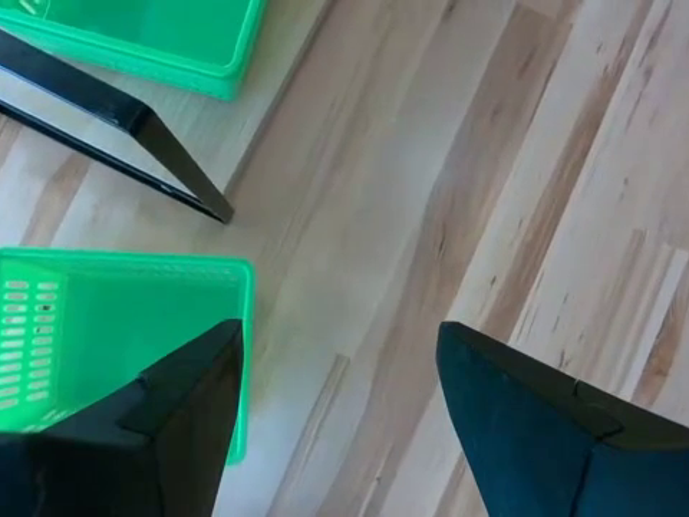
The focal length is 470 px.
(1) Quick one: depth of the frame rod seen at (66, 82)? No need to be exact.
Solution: Roughly 13 cm from the viewpoint.
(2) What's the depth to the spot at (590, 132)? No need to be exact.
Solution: Maybe 33 cm.
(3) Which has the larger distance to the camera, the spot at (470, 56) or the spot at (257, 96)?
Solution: The spot at (470, 56) is the more distant one.
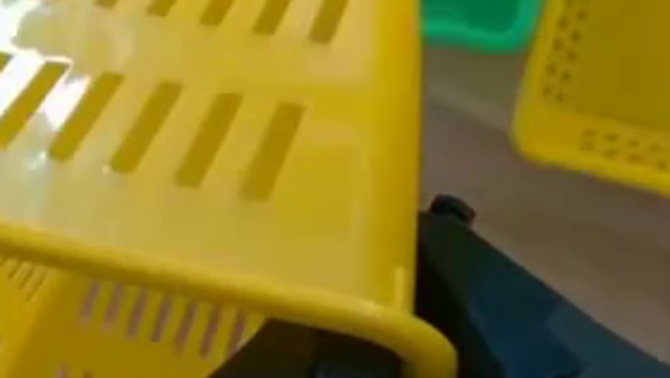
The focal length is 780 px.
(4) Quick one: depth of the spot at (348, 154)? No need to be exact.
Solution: Roughly 9 cm from the viewpoint.
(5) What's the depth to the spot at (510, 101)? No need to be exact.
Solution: Maybe 32 cm.
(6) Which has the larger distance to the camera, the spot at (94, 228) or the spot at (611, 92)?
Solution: The spot at (611, 92) is the more distant one.
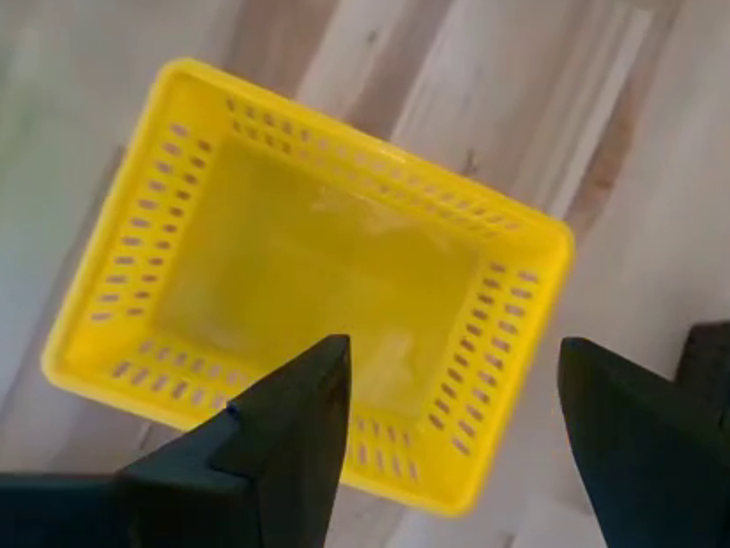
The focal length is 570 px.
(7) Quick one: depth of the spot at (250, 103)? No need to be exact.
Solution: Roughly 20 cm from the viewpoint.
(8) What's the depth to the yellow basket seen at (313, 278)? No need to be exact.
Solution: Maybe 25 cm.
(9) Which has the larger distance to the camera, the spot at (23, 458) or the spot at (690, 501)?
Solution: The spot at (23, 458) is the more distant one.
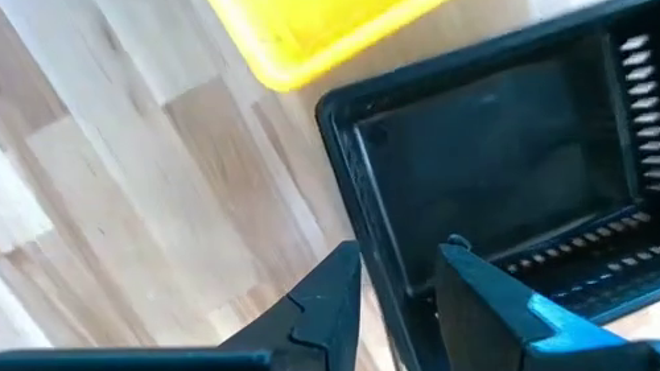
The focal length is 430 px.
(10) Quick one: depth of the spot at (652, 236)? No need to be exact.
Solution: Roughly 18 cm from the viewpoint.
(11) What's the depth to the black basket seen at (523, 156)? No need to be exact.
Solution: Maybe 22 cm.
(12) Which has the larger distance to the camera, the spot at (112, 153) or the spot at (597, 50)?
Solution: The spot at (112, 153) is the more distant one.
